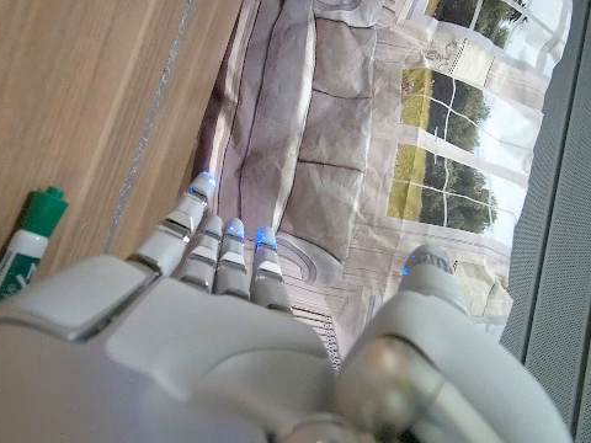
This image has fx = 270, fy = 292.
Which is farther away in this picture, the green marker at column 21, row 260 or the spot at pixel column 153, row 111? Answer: My answer is the spot at pixel column 153, row 111.
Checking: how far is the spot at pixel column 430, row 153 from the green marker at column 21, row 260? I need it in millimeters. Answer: Roughly 693 mm.
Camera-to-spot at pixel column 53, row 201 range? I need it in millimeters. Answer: The spot at pixel column 53, row 201 sits about 149 mm away.
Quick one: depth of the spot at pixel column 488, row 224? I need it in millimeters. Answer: That's 667 mm.
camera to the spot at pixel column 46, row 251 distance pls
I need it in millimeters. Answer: That's 175 mm.
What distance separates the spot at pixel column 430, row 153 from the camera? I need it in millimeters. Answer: Approximately 645 mm.
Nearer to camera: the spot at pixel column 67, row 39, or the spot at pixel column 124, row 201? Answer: Pretty sure it's the spot at pixel column 67, row 39.
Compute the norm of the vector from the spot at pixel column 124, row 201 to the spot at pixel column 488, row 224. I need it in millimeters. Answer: Around 722 mm.
